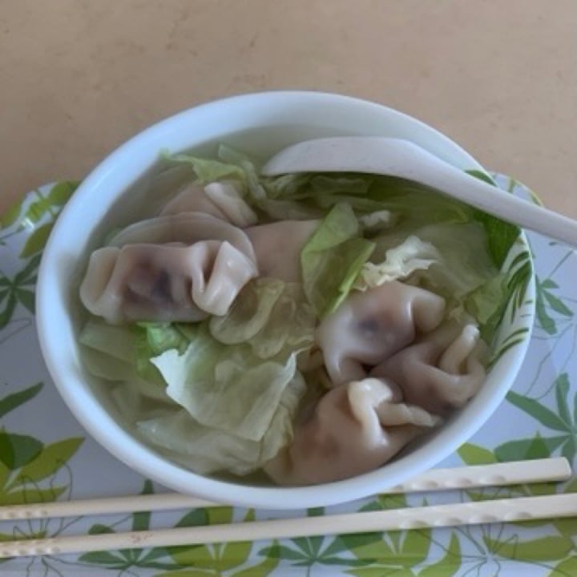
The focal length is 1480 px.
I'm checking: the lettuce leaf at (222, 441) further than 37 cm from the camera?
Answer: yes
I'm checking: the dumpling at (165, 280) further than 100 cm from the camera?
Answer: no
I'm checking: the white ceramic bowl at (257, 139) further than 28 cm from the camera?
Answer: yes
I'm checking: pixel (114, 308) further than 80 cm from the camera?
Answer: no
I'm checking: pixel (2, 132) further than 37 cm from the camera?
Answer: yes
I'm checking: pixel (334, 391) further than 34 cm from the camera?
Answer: yes
